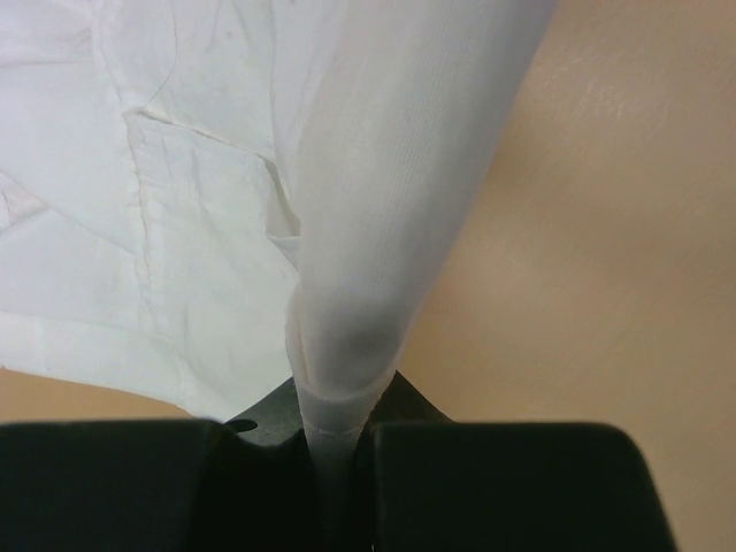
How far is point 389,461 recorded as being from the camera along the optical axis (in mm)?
32

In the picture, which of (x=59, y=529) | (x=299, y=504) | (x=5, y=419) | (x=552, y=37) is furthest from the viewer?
(x=5, y=419)

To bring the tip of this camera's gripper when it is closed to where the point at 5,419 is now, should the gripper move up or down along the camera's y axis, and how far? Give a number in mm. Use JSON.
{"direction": "down", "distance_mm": 82}

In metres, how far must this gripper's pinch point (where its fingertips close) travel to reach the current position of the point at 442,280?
0.07

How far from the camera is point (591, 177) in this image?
17.6 cm

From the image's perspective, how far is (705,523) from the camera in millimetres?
250

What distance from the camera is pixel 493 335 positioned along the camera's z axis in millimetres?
220

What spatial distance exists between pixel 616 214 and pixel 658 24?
0.07 m

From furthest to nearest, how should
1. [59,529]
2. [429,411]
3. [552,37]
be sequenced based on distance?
[552,37]
[429,411]
[59,529]

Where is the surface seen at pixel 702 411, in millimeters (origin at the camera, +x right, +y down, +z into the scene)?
(159, 63, 215)

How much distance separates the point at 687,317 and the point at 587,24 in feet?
0.42

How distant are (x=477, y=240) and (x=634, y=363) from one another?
0.10m

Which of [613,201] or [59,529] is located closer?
[59,529]

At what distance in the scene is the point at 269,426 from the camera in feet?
0.24

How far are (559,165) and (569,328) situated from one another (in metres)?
0.08

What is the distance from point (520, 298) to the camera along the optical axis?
207 millimetres

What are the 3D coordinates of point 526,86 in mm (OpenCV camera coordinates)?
(57, -71, 165)

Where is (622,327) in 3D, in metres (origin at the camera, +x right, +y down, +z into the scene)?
(0.114, 0.022, 0.203)

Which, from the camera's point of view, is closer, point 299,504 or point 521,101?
point 299,504

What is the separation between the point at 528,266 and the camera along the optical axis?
19.9 cm

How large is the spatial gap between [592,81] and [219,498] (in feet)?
0.58

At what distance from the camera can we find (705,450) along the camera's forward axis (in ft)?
0.74

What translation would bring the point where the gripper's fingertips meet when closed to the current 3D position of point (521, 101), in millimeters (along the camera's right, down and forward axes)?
(61, -85, 19)

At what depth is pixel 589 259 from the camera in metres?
0.19

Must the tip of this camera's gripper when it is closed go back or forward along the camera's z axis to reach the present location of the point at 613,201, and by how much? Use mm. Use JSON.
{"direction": "forward", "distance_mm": 29}

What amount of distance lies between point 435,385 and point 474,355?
29mm
